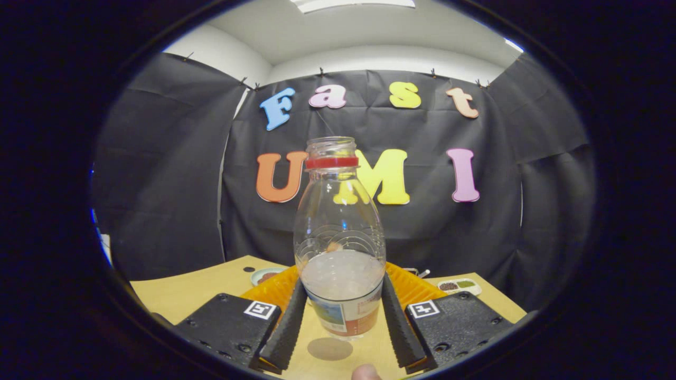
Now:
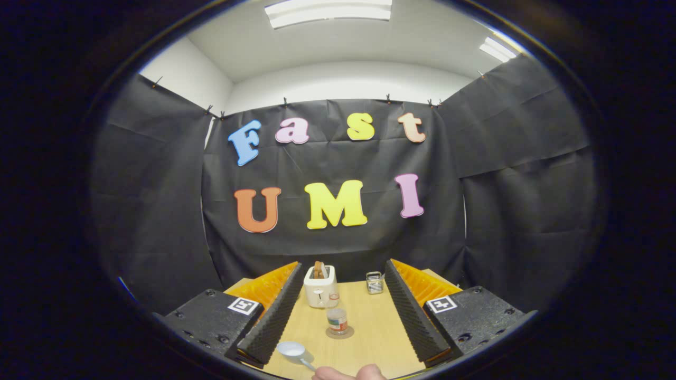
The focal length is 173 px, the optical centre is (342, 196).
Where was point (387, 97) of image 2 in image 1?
[432, 71]
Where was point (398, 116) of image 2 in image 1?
[447, 89]
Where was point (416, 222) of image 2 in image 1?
[469, 212]
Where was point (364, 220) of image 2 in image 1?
[406, 199]
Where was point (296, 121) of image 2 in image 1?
[332, 87]
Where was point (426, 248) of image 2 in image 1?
[476, 247]
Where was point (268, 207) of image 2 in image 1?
[291, 172]
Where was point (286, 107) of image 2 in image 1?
[322, 76]
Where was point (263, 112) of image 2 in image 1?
[298, 81]
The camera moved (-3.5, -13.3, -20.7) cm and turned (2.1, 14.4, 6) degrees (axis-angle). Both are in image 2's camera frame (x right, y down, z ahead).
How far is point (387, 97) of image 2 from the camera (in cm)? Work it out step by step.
Same point in image 1: (432, 71)
Lens distortion: too large to triangulate
Estimated depth ~ 115.9 cm
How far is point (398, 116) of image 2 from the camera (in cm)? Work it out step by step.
Same point in image 1: (447, 89)
Lens distortion: too large to triangulate
Estimated depth ~ 112.6 cm
